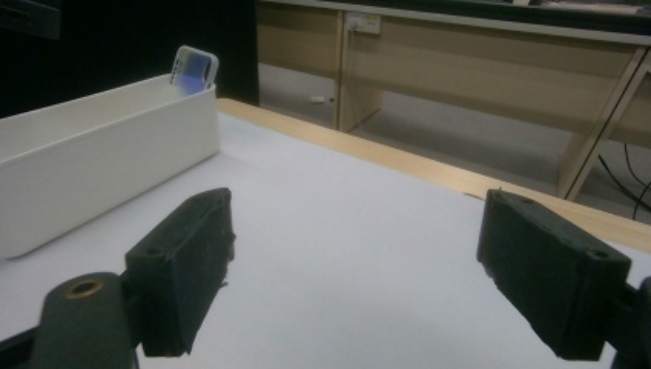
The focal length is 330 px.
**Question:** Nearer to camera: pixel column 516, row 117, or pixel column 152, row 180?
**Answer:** pixel column 152, row 180

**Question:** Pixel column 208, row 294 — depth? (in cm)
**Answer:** about 8.0 centimetres

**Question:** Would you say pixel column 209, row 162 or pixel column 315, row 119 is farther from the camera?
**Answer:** pixel column 315, row 119

